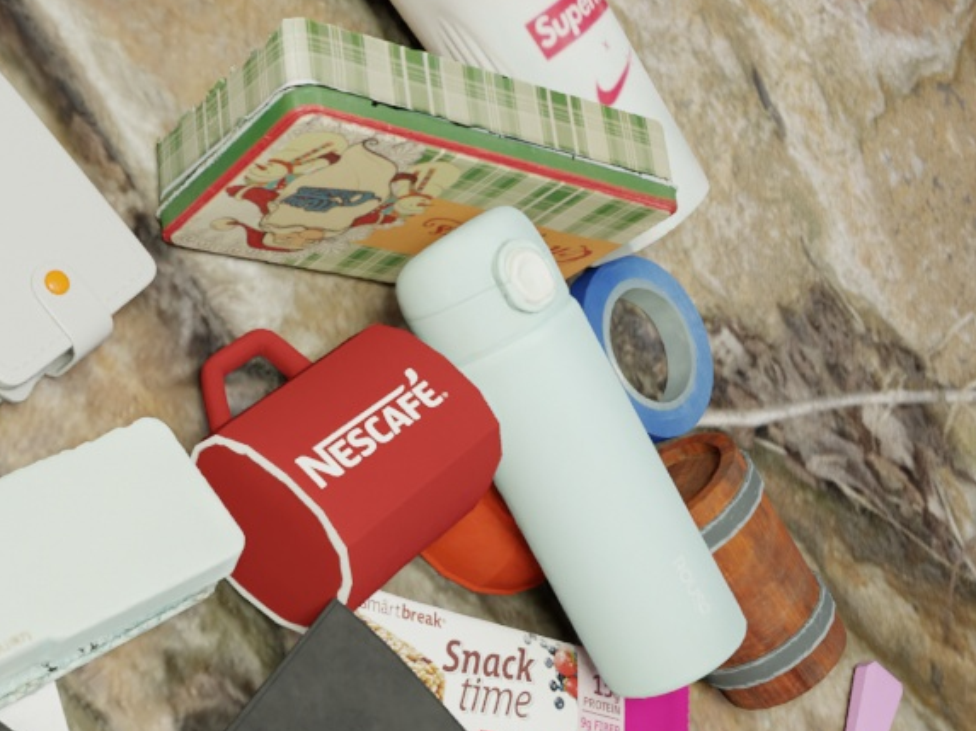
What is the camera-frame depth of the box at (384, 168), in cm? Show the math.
Opposite edges: (173, 125), (674, 211)
True span across the view ≈ 21.4 cm
Span in the image = √((674 - 173)² + (211 - 125)²) = 508 px
Focal length ≈ 1560 px
Depth = focal length × true span / span in the image = 1560 × 21.4 / 508 = 65.7 cm
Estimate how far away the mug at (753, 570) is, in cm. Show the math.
Opposite edges: (715, 430), (770, 708)
True span across the view ≈ 13.6 cm
Span in the image = √((770 - 715)² + (708 - 430)²) = 283 px
Depth = focal length × true span / span in the image = 1560 × 13.6 / 283 = 75.0 cm
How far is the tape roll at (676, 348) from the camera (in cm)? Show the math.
Opposite edges: (605, 263), (695, 428)
True span across the view ≈ 9.4 cm
Span in the image = √((695 - 605)² + (428 - 263)²) = 188 px
Depth = focal length × true span / span in the image = 1560 × 9.4 / 188 = 78.0 cm
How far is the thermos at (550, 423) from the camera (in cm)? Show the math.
Opposite edges: (450, 231), (692, 683)
True span across the view ≈ 21.2 cm
Span in the image = √((692 - 450)² + (683 - 231)²) = 513 px
Depth = focal length × true span / span in the image = 1560 × 21.2 / 513 = 64.5 cm
